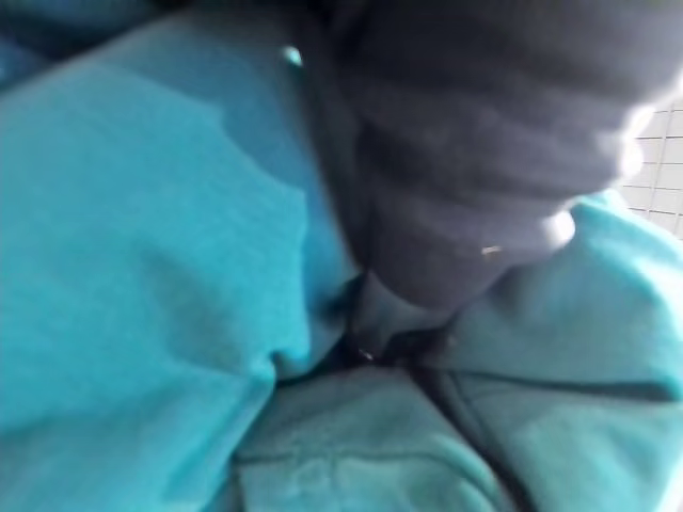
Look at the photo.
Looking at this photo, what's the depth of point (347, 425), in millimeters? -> 74
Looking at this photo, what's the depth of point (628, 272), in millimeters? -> 68
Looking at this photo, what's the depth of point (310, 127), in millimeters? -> 67
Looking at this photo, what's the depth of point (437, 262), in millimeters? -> 67
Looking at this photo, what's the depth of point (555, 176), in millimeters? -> 54
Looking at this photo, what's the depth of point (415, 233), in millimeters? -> 64
